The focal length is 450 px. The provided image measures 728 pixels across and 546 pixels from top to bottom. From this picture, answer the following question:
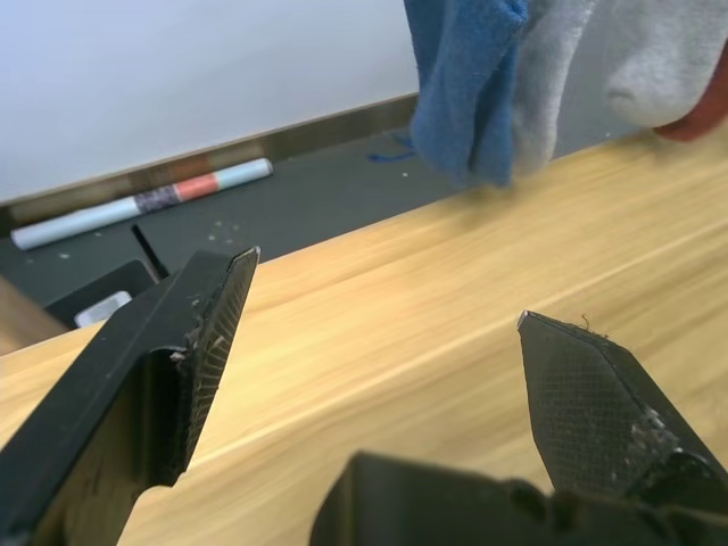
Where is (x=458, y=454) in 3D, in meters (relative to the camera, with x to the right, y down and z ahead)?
(0.050, 0.095, 0.233)

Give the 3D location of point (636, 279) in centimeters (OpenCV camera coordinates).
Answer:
(16.2, 0.4, 26.4)

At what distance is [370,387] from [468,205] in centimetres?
14.8

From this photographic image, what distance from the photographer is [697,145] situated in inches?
11.95

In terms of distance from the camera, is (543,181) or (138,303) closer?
(138,303)

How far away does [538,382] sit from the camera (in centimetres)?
9.7

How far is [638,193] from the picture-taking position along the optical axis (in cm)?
29.5

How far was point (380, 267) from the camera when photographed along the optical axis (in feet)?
1.00

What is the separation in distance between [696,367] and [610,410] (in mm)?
209

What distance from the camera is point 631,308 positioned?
10.06 inches

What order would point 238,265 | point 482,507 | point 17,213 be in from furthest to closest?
point 17,213
point 238,265
point 482,507

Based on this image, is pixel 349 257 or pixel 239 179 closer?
pixel 349 257

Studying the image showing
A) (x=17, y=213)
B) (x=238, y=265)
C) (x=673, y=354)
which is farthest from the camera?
(x=17, y=213)

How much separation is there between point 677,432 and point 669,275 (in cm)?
24.0

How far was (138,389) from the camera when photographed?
6.0 centimetres

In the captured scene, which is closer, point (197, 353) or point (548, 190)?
point (197, 353)

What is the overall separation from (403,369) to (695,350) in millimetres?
157

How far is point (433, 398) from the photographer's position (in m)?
0.25

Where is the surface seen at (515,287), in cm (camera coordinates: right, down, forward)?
(9.5, 0.9, 27.9)

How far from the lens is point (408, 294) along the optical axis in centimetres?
29.1

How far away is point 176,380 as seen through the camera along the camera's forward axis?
64 mm

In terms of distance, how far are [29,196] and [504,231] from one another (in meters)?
0.96

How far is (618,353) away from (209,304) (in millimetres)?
72
